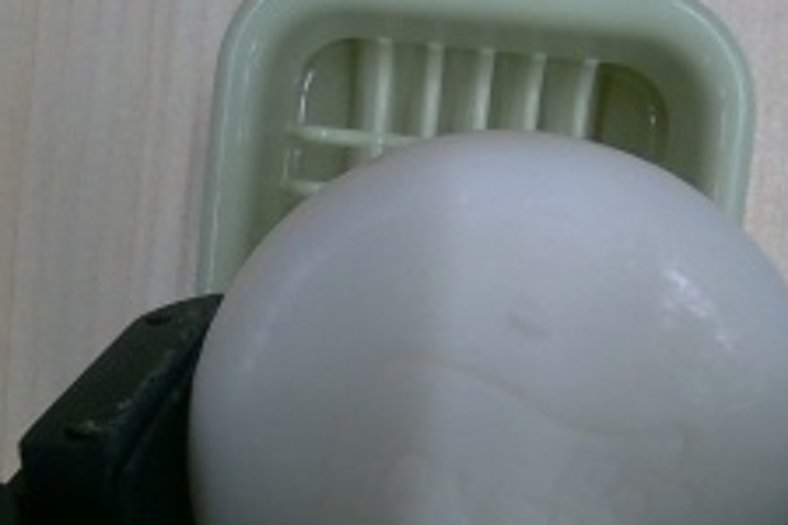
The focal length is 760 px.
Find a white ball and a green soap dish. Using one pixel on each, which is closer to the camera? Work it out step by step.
White ball: at (516, 411), depth ~ 6.7 cm
Green soap dish: at (386, 54), depth ~ 13.2 cm
Depths: 6.7 < 13.2
Closer to the camera: white ball
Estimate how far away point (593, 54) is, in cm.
12.7
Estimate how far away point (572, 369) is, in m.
0.067
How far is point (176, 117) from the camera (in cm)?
15.4
